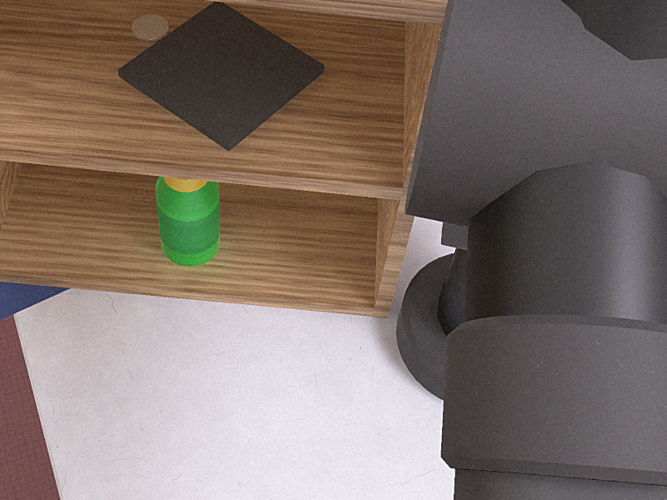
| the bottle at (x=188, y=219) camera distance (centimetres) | 61.1 |
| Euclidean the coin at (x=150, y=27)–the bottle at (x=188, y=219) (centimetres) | 12.7 |
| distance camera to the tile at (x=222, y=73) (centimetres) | 57.2 |
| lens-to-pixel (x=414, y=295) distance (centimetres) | 63.1 |
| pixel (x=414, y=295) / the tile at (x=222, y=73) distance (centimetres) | 19.7 |
